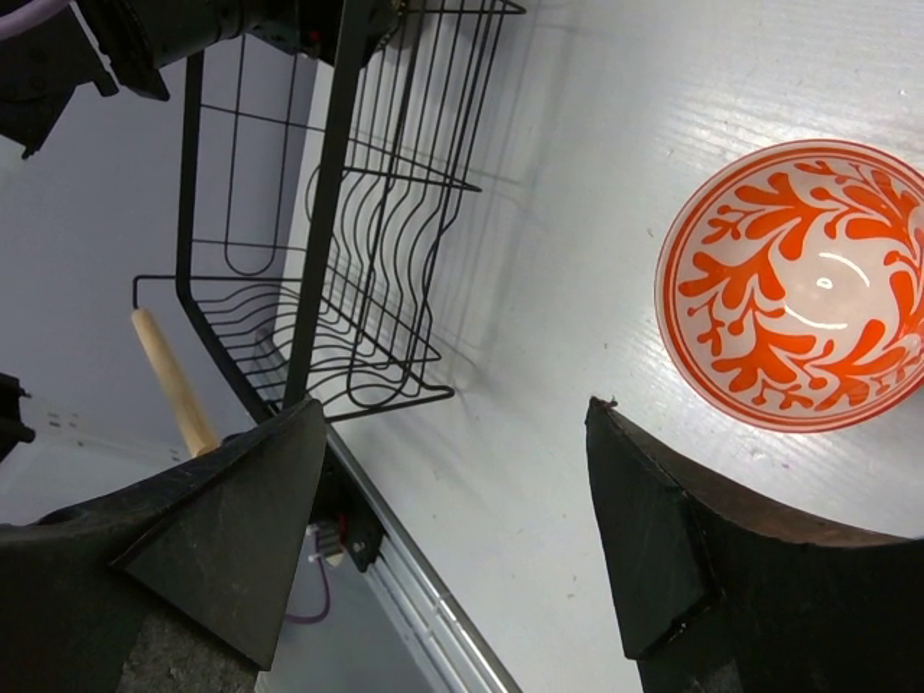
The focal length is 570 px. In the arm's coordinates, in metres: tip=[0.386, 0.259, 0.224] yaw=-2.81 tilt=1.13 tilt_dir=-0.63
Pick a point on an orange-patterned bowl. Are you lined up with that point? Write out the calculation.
Orange-patterned bowl: pixel (790, 289)
Going straight down, the gripper lands at: (755, 374)
Error right in the image ≈ 0.006 m
Error up in the image ≈ 0.039 m
Image right, in the arm's axes = (cos(yaw), sin(yaw)) = (cos(-2.81), sin(-2.81)) = (-0.946, -0.326)
Image up, in the arm's axes = (-sin(yaw), cos(yaw)) = (0.326, -0.946)
Move = error right × image right + error up × image up = 0.006 × (-0.946, -0.326) + 0.039 × (0.326, -0.946) = (0.007, -0.039) m
Target = tip + move = (0.386, 0.259) + (0.007, -0.039) = (0.393, 0.220) m
Distance to move = √(0.007² + (-0.039)²) = 0.040 m
Lined up (within 0.02 m)? 0.040 ≥ 0.02, so no
